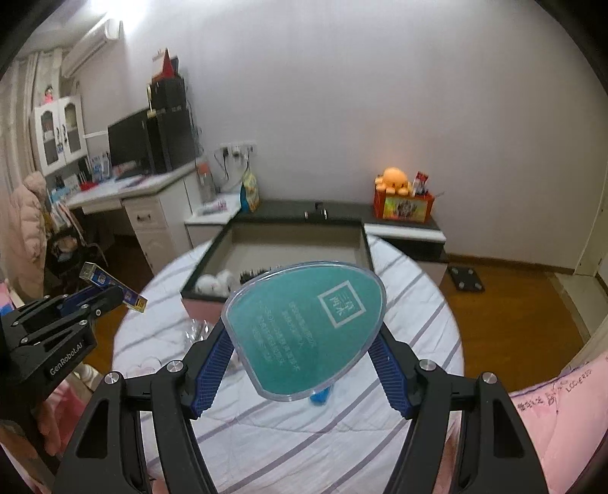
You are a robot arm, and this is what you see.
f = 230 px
Ranking the surface at (x=106, y=217) and the surface at (x=488, y=260) by depth, the farther comes out as the surface at (x=106, y=217).
Looking through the camera, the surface at (x=173, y=246) is about 117cm away.
The camera depth at the surface at (x=215, y=184) is 146cm.
Between the surface at (x=387, y=438) and the surface at (x=338, y=173), the one that lies farther from the camera is the surface at (x=338, y=173).
